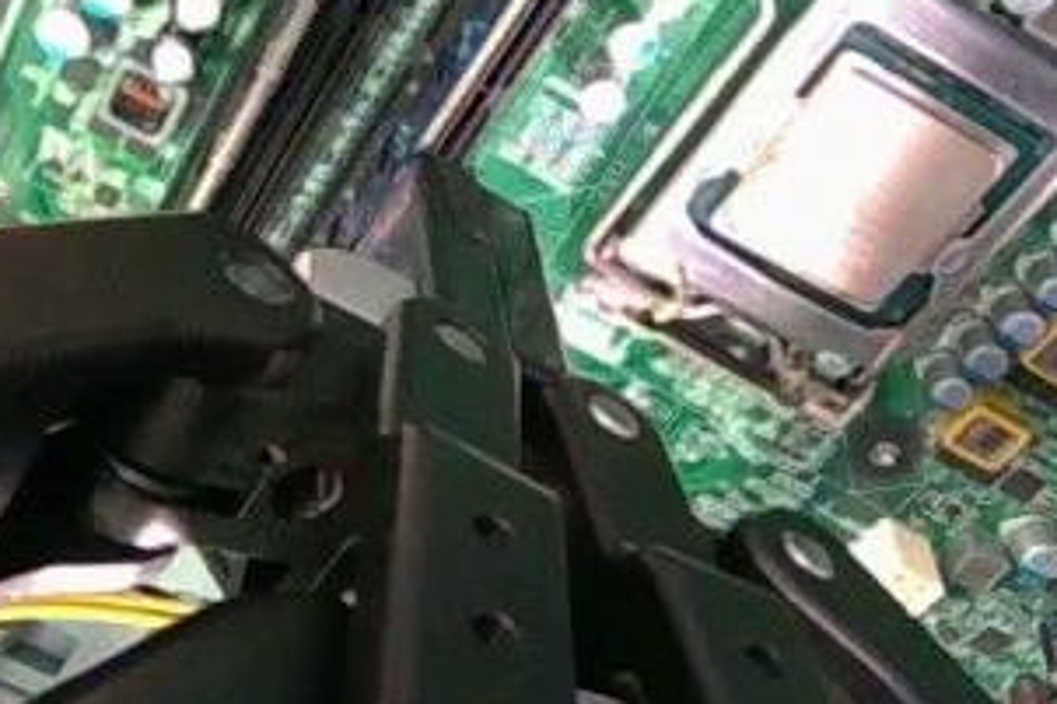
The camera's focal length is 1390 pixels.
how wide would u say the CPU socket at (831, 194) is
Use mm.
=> The CPU socket at (831, 194): about 66 mm.
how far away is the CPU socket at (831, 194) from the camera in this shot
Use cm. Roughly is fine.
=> 20 cm from the camera.
